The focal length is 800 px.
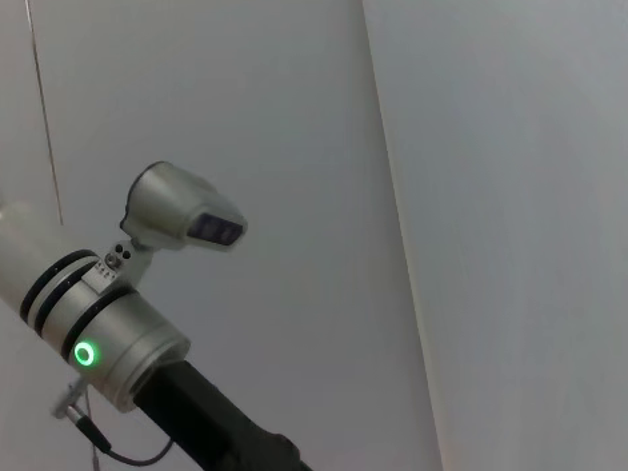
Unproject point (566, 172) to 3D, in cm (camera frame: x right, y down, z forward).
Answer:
(21.5, -5.3, 70.4)

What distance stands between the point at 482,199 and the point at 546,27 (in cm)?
17.5

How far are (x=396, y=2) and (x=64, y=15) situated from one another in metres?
0.36

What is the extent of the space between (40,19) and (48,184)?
17.6 cm

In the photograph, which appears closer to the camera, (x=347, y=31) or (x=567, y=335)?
(x=567, y=335)

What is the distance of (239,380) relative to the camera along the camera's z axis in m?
0.86

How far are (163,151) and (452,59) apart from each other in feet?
1.05

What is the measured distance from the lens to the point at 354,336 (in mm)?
918

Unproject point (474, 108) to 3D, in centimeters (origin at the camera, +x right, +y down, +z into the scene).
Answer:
(15.9, -12.6, 81.4)

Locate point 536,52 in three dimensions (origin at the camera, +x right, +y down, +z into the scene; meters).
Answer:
(0.196, -0.161, 0.729)

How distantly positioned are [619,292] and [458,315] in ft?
0.75

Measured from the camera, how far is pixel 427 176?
89.6 centimetres

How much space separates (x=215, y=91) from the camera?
2.971ft

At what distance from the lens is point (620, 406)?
66.0 cm

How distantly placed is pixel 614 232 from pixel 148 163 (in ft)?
1.55

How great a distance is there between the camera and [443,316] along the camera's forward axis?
2.904ft

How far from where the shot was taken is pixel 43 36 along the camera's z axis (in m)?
0.85

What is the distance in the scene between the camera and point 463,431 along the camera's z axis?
0.87 metres

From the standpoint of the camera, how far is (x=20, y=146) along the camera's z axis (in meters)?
0.83
